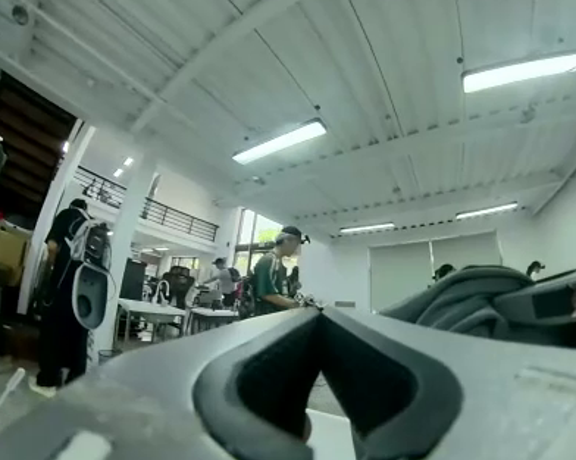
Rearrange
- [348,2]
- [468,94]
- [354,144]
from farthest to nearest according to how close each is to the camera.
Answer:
[354,144]
[468,94]
[348,2]

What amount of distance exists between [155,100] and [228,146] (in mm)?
1054

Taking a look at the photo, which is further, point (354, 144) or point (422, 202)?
point (422, 202)

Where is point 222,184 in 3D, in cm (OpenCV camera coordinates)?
(-105.2, -70.6, 343.6)

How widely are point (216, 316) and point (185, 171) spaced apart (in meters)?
2.049

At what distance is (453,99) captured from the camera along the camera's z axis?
4.916 ft

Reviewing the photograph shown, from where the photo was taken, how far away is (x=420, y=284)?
4.389 m

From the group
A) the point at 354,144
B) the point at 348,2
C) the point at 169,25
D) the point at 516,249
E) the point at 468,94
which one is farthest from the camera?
the point at 516,249

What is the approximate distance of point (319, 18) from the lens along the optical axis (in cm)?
108.3

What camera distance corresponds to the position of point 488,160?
2230 mm

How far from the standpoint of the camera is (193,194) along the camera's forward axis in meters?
4.932

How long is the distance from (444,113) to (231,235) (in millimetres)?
4707

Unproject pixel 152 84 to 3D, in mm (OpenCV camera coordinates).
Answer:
(-1400, -1378, 1751)

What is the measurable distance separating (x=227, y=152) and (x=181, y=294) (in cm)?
225.6

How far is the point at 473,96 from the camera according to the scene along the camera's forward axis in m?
1.396

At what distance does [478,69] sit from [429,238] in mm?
3956

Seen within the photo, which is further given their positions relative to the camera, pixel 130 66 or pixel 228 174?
pixel 228 174

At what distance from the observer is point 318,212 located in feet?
15.159

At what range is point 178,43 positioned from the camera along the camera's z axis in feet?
4.382

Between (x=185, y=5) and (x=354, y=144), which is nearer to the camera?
(x=185, y=5)

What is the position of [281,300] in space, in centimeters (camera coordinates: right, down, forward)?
(-5.2, 51.6, 161.5)

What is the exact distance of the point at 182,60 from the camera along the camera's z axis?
4.940ft

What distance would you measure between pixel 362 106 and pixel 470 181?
246.5cm
